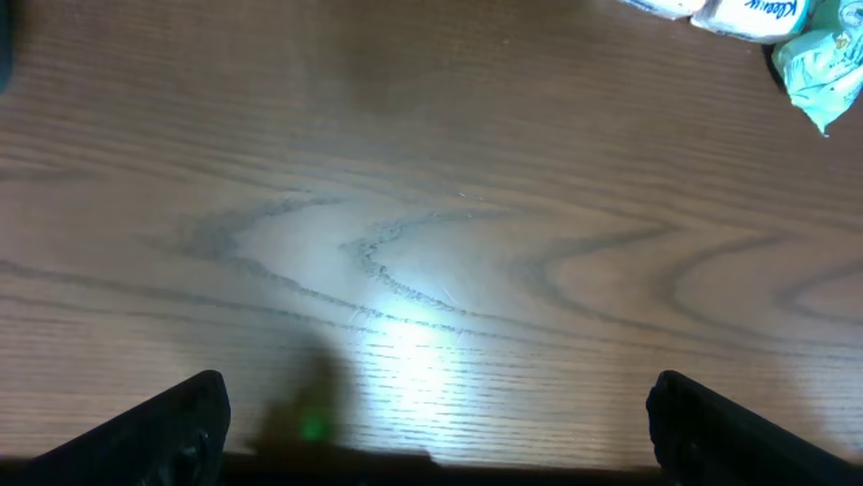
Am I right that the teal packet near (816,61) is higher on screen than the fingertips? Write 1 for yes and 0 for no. 1.
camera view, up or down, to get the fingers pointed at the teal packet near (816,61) Going by the hand-eye camera, the hand must shift toward the teal packet near (816,61) up.
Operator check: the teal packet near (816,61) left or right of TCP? To reach the teal packet near (816,61), the hand has to go right.
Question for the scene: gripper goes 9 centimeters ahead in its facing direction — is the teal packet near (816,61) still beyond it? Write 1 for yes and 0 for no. 1
